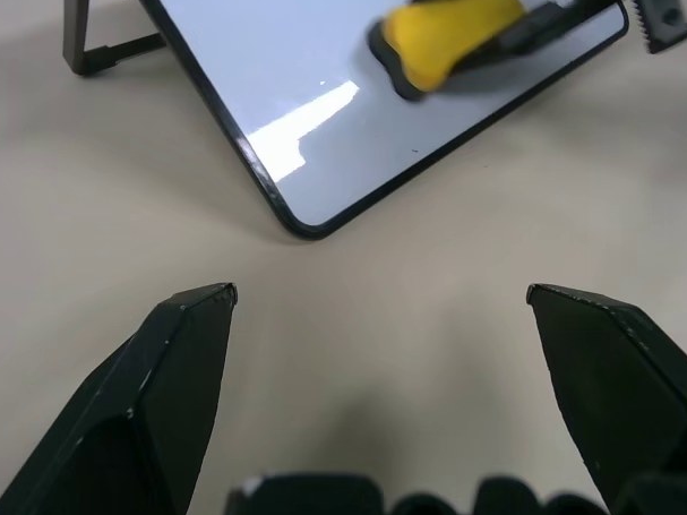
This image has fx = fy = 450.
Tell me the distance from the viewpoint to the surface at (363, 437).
Its depth is about 4.9 inches.
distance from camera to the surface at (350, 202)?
I'd say 6.9 inches.
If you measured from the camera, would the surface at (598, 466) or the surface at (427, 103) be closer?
The surface at (598, 466) is nearer the lens.
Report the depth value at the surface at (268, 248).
The depth is 6.5 inches.
